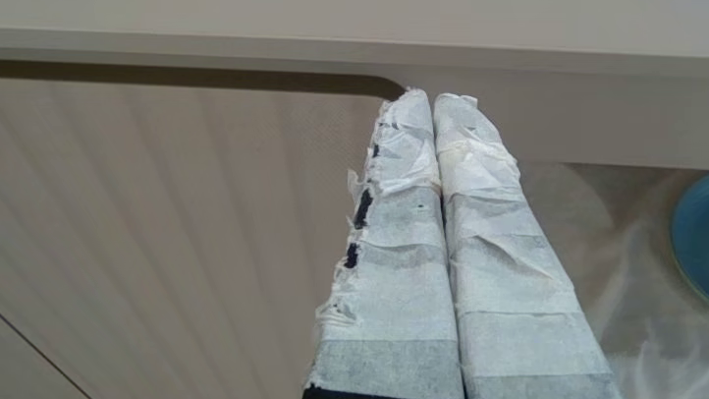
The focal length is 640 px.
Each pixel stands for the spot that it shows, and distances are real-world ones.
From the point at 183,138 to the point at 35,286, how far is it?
296 mm

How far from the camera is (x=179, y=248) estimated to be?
0.50 metres

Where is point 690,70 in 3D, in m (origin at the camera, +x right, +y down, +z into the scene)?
(0.164, -0.063, 0.298)

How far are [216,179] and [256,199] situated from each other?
31 millimetres

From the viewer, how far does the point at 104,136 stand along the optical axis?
0.39 meters

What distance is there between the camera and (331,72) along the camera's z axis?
334 mm

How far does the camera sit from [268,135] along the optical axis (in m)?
0.38

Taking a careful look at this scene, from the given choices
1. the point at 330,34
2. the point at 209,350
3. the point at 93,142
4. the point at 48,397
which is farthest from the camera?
the point at 48,397

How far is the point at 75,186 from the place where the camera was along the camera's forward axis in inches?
17.50

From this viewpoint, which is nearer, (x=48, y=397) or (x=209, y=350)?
(x=209, y=350)

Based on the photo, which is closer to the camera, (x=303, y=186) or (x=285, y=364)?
(x=303, y=186)

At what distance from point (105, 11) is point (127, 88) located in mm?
43

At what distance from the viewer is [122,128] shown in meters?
0.39

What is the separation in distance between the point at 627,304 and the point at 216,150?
20.02 inches

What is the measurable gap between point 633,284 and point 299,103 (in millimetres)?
514

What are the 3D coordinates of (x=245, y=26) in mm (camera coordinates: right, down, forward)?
(-54, -88, 318)

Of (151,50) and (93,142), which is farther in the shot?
(93,142)

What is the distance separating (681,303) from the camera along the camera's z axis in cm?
68.2

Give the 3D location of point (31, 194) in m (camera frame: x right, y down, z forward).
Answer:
(-0.229, -0.004, 0.460)

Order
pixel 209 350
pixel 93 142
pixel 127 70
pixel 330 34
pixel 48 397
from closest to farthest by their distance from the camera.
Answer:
pixel 330 34 < pixel 127 70 < pixel 93 142 < pixel 209 350 < pixel 48 397

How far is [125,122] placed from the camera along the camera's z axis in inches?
14.97

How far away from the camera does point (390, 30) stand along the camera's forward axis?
311mm

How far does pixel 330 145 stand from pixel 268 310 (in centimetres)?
24.6
